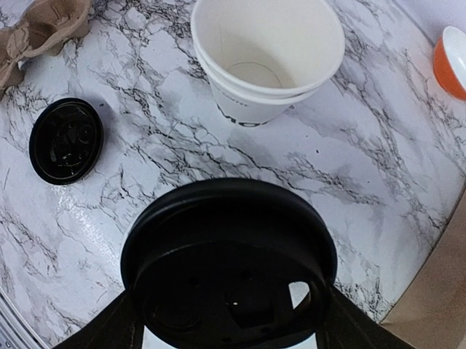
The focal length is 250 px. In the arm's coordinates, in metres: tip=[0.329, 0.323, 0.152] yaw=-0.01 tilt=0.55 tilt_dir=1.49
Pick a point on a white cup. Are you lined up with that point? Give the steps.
White cup: at (267, 52)
Going straight down, the gripper lands at: (229, 299)
Error right in the picture: about 0.038 m
Error up in the picture: about 0.161 m
Picture right, in the arm's axes = (cos(yaw), sin(yaw)) = (cos(-0.01), sin(-0.01)) = (1.000, -0.010)
Picture up, in the arm's axes = (-sin(yaw), cos(yaw)) = (0.010, 1.000)
Move = error right * picture right + error up * picture up = 0.038 * (1.000, -0.010) + 0.161 * (0.010, 1.000) = (0.040, 0.161) m
Target = tip + move = (0.329, 0.323) + (0.040, 0.161) = (0.369, 0.484) m
Length of the move = sqrt(0.040^2 + 0.161^2) = 0.166 m
Lined up (within 0.02 m)? 0.166 >= 0.02, so no
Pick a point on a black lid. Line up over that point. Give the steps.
Black lid: at (67, 136)
Going straight down, the gripper lands at: (229, 299)
Error right in the picture: about -0.164 m
Error up in the picture: about 0.104 m
Picture right, in the arm's axes = (cos(yaw), sin(yaw)) = (cos(-0.01), sin(-0.01)) = (1.000, -0.010)
Picture up, in the arm's axes = (-sin(yaw), cos(yaw)) = (0.010, 1.000)
Move = error right * picture right + error up * picture up = -0.164 * (1.000, -0.010) + 0.104 * (0.010, 1.000) = (-0.163, 0.106) m
Target = tip + move = (0.329, 0.323) + (-0.163, 0.106) = (0.166, 0.429) m
Length of the move = sqrt((-0.163)^2 + 0.106^2) = 0.194 m
Already lined up (within 0.02 m)? 0.194 >= 0.02, so no
